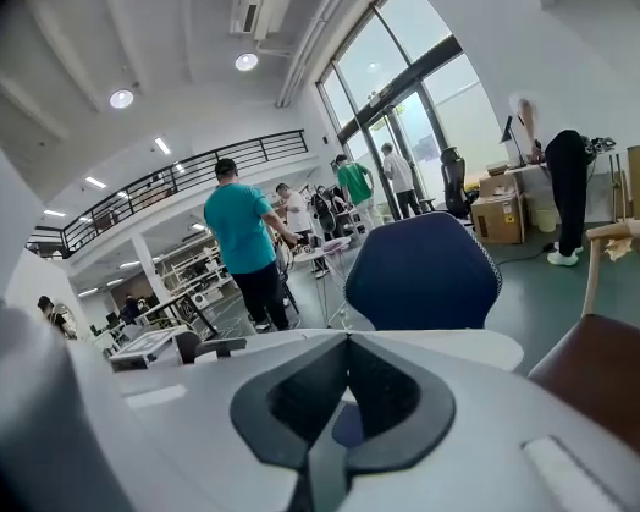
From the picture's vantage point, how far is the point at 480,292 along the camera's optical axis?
1.171 ft

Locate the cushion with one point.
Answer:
[607,379]

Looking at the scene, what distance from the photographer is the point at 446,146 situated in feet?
6.93

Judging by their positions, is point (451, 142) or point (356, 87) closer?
point (451, 142)

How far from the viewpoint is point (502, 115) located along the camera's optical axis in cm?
109.6

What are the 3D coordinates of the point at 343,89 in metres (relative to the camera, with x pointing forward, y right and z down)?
(3.207, 0.397, -3.682)

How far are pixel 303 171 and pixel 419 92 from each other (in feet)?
11.59

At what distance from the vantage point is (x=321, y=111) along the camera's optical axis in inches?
154.75

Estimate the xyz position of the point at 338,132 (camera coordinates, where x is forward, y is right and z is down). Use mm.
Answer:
(4074, 393, -3092)

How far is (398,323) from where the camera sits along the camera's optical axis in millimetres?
526

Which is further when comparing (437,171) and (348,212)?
(348,212)

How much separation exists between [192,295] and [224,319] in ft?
7.08

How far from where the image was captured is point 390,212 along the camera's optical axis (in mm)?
3737

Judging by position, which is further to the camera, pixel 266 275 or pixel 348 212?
pixel 348 212

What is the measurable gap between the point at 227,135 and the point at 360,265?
5.56 m

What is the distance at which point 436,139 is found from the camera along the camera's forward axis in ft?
7.21

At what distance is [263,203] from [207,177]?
414.9cm

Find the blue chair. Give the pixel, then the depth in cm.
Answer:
[425, 265], 44.7 cm

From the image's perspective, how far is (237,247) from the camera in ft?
4.63
